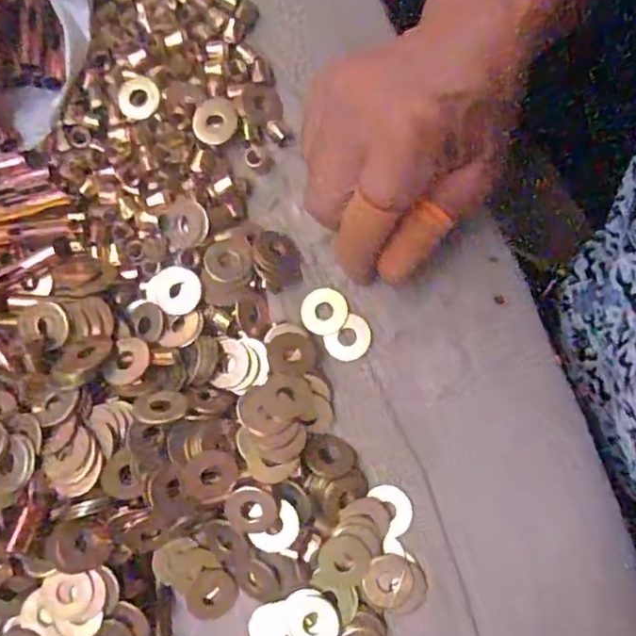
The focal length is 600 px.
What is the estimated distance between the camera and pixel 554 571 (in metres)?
0.248

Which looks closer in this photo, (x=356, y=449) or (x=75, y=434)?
(x=75, y=434)

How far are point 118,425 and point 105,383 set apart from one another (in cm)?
1.9

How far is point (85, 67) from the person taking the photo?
291 mm

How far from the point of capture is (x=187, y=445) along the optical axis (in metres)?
0.244

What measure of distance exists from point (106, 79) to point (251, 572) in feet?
0.782

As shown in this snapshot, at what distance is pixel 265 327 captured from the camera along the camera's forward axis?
0.272 m

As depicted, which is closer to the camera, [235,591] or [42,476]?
[42,476]

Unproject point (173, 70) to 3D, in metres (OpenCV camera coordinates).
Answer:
(-0.069, -0.118, 0.286)

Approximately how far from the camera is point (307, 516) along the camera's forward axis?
0.251 m

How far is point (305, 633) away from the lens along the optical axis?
0.248m

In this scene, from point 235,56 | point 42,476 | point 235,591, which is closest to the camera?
point 42,476

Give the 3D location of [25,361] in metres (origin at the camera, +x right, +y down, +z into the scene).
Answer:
(-0.123, 0.018, 0.254)

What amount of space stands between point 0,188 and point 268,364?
0.490 feet

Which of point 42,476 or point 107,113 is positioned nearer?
point 42,476

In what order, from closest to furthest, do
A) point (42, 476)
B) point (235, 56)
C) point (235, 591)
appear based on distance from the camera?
point (42, 476)
point (235, 591)
point (235, 56)

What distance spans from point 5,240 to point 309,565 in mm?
200

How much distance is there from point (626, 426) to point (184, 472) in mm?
207

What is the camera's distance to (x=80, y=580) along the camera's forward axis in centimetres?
24.1

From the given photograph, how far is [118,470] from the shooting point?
0.239 meters

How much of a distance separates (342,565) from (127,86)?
24.1 centimetres

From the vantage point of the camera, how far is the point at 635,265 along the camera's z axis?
0.963 ft

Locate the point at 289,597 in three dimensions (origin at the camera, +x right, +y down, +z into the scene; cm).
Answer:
(-1.2, 11.8, 25.3)
